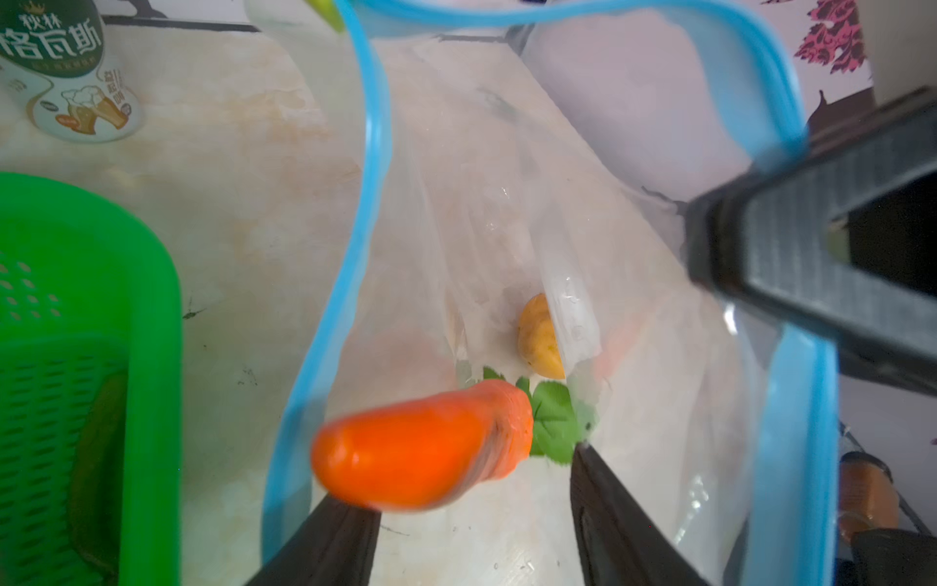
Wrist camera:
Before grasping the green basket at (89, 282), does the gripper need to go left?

yes

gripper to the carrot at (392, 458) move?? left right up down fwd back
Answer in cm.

left 1.4 centimetres, up 3.5 centimetres and back 2.3 centimetres

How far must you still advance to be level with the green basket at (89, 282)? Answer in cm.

9.7 centimetres

